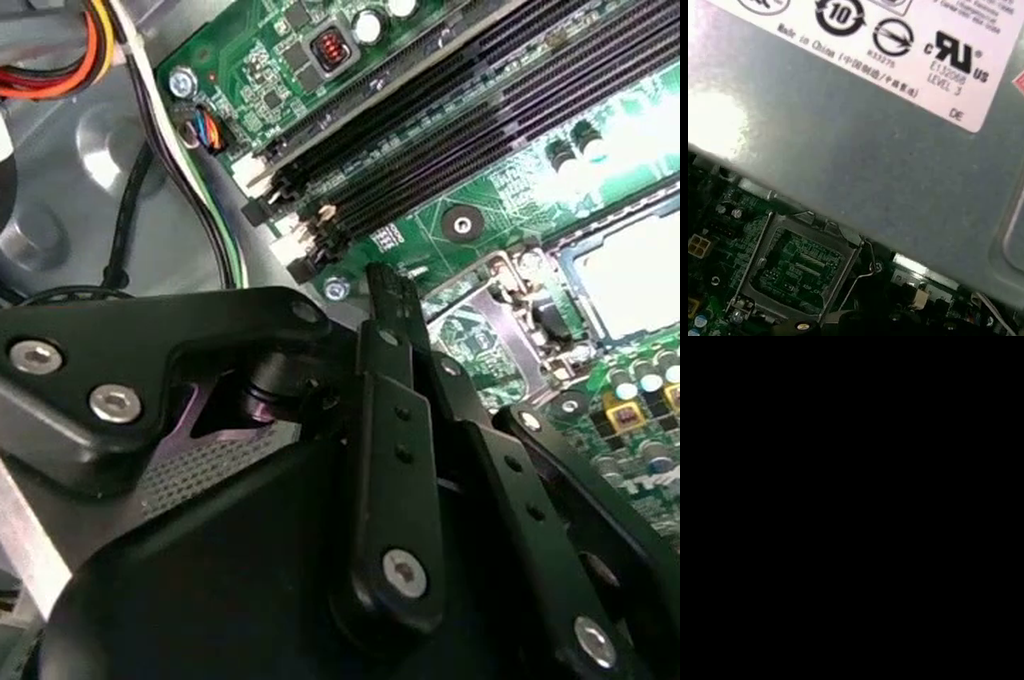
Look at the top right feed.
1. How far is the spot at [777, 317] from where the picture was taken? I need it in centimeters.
16.6 cm
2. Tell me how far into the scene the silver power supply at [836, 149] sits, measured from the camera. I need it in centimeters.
4.2 cm
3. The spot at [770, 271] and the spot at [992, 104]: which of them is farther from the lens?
the spot at [770, 271]
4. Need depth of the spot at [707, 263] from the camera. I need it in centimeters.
16.9 cm
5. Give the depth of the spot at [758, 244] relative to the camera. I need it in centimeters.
16.6 cm
